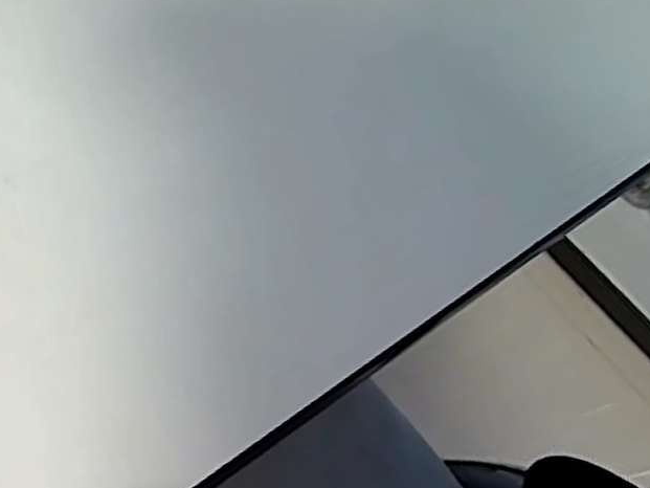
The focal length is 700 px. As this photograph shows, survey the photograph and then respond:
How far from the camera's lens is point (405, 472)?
461 mm

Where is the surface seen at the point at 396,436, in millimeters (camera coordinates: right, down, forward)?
(36, 111, 476)

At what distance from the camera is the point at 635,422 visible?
52.29 inches

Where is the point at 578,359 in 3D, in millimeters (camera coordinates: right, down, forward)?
(391, 170, 1323)

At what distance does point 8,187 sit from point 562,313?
3.797ft

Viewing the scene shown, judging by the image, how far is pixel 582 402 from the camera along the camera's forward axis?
4.454 feet

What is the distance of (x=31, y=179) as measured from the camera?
272mm

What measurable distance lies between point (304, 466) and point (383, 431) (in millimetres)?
58

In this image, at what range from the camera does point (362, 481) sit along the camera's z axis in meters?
0.444

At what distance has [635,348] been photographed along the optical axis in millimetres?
1278

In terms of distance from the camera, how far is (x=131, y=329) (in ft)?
0.875

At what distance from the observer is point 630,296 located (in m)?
1.263

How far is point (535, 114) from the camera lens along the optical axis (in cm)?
45.3

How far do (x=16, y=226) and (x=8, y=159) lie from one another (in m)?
0.031

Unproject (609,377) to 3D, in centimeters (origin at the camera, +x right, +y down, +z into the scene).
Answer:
(43.0, 19.3, 130.8)
